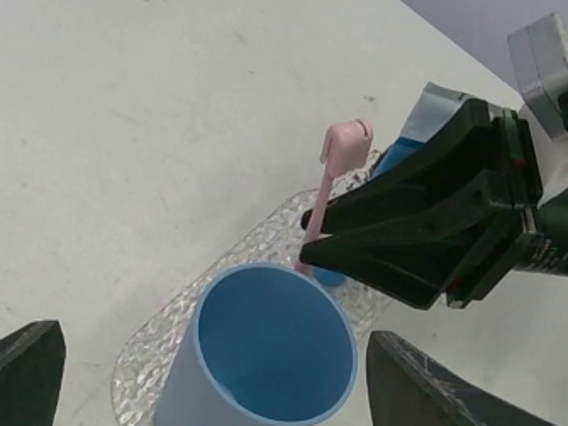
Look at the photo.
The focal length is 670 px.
Input: The surface at (424, 11) — depth (cm)? Round it. Say it as you would aloud.
Output: eighty-three centimetres
Input: From this vantage point, how far off is the surface at (214, 374) (cm)? Round it. Say it as you would aloud.
Output: forty-three centimetres
Input: Figure out whether the surface at (100, 182) or the surface at (314, 184) is nearer the camera.
Output: the surface at (100, 182)
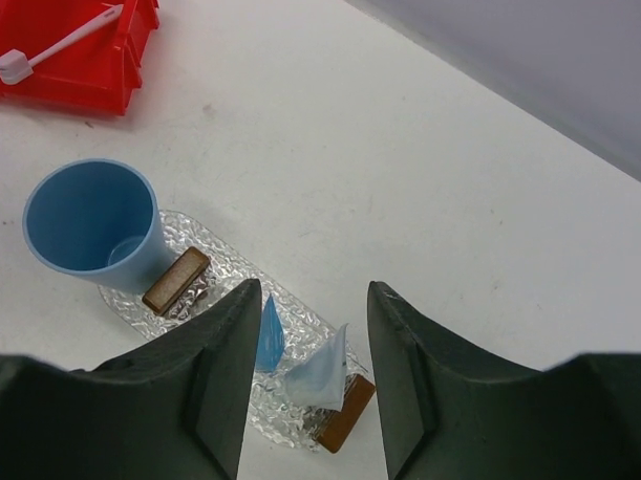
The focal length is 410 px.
Input: The surface at (525, 234) — depth (cm)? Round it. Say it as you would aloud.
Output: forty-eight centimetres
Input: From this vantage point, how far off is the surface at (392, 80) (cm)? Round it. Say it as you would aloud.
Output: fifty-three centimetres
Input: Figure out whether the surface at (601, 278) or the surface at (4, 19) is nearer the camera.
Output: the surface at (4, 19)
